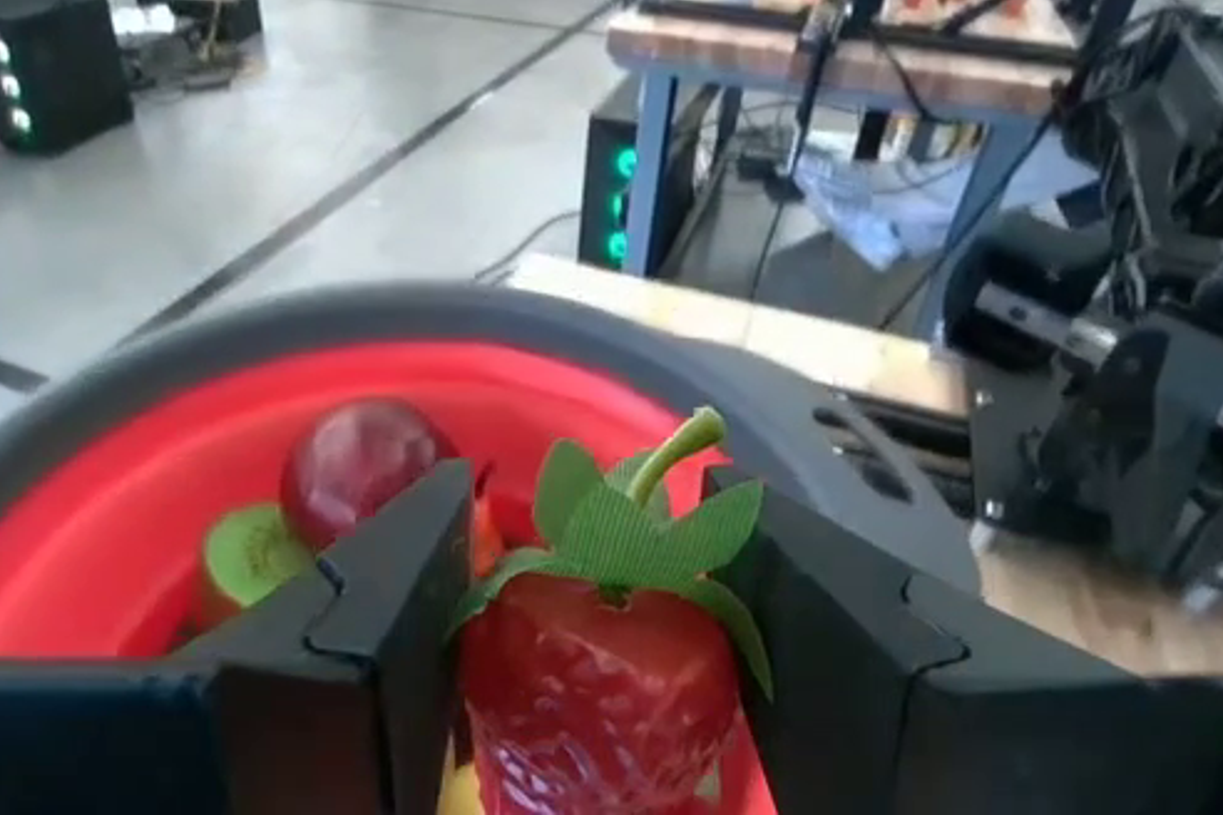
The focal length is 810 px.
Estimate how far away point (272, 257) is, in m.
2.311
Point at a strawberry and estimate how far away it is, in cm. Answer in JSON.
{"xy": [595, 652], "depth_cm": 8.3}
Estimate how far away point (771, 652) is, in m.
0.083
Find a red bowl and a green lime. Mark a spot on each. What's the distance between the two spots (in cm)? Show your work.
Red bowl: pixel (95, 545), depth ≈ 18.8 cm
Green lime: pixel (247, 552), depth ≈ 19.3 cm
Offset across the image ≈ 3.4 cm
Depth offset = 19.3 − 18.8 = 0.5 cm
Distance = √(offset across the image² + depth offset²) = √(3.4² + 0.5²) = 3.4 cm
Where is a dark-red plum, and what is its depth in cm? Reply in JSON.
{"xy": [369, 468], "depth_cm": 19.2}
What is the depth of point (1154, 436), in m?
0.242
